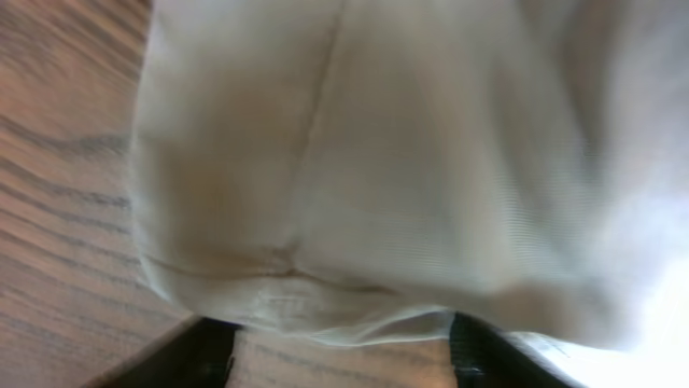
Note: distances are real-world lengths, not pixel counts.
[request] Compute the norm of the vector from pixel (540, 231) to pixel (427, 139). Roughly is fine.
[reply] Approx. 4 centimetres.
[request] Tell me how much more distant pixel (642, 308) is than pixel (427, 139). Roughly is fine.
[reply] Approx. 2 centimetres.
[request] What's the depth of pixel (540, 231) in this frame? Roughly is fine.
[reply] Approx. 8 centimetres.
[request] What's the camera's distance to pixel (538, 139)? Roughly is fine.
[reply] Approx. 7 centimetres.
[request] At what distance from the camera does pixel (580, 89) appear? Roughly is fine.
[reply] Approx. 7 centimetres.
